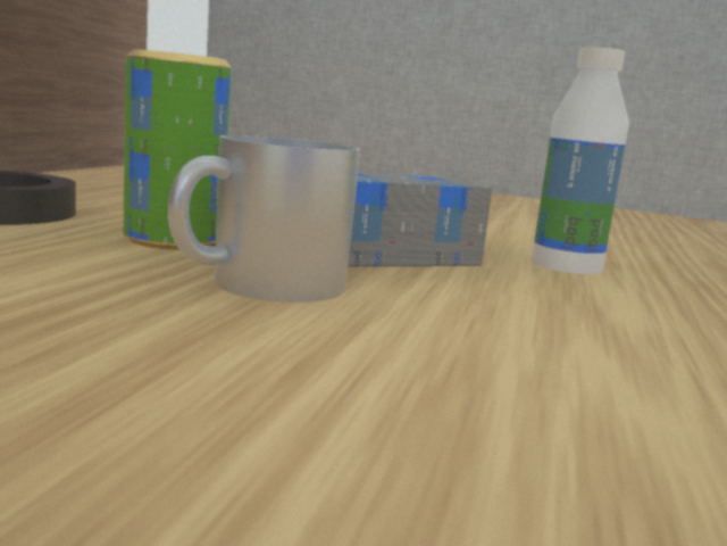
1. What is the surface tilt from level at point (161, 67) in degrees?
90
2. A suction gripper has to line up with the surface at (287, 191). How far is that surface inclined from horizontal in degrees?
90
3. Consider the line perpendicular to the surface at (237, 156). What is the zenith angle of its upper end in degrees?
90
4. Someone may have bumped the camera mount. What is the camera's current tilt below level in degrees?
13
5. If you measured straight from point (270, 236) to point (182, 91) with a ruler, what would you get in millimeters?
135
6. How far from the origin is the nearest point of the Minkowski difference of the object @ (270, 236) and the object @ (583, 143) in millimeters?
177
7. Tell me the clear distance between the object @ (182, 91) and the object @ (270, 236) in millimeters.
52
